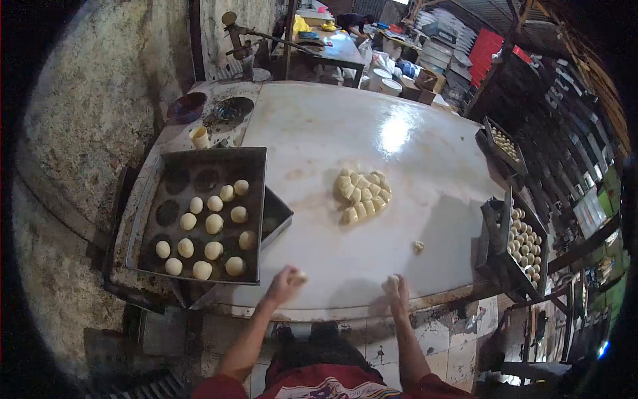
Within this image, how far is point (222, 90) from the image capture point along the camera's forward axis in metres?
0.947

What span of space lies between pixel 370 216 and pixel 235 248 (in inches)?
17.08

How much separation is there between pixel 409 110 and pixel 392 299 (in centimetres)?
110.3

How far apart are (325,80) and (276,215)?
7.283 feet

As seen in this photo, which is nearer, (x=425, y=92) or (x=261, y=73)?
(x=261, y=73)

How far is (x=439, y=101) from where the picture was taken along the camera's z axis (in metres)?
3.359

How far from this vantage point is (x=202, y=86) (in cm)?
94.0

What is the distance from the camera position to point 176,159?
0.565 meters

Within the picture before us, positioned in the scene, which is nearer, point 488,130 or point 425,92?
point 488,130

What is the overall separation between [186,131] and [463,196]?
137.8 cm

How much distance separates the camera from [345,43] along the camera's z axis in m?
2.147

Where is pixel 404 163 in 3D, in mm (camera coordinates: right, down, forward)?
(368, -188, 878)

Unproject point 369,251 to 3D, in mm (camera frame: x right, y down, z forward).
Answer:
(140, 147, 614)

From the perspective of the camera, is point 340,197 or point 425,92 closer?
point 340,197

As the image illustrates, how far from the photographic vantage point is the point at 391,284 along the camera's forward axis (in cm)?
51.2

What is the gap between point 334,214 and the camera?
2.182 feet

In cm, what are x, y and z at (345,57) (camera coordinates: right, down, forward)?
(23.3, -159.9, 179.3)

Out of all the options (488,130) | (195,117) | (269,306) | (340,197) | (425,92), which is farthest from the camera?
(425,92)

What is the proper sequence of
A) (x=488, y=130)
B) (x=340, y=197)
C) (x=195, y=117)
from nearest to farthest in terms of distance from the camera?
(x=340, y=197) < (x=195, y=117) < (x=488, y=130)

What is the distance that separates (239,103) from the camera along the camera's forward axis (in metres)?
0.875

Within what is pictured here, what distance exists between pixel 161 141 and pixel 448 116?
5.859 feet

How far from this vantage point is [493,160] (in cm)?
94.3

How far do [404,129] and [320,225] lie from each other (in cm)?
73.7
